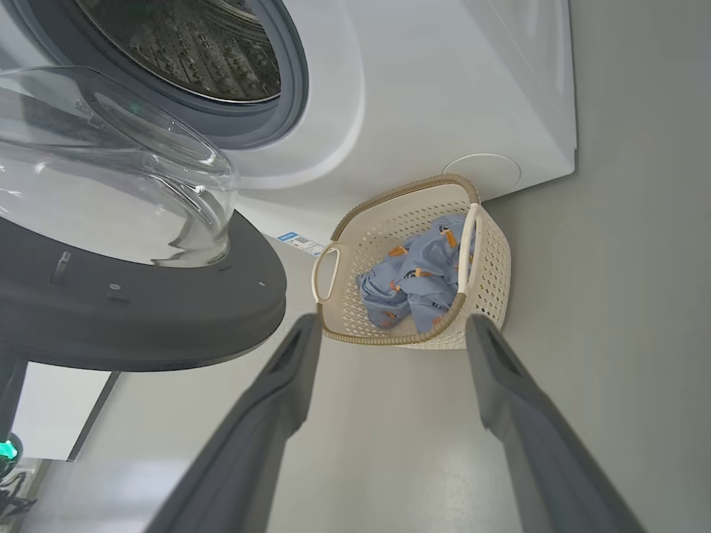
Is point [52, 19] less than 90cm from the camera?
Yes

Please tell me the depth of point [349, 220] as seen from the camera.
Maybe 60.5cm.

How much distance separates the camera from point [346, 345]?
69.8cm.

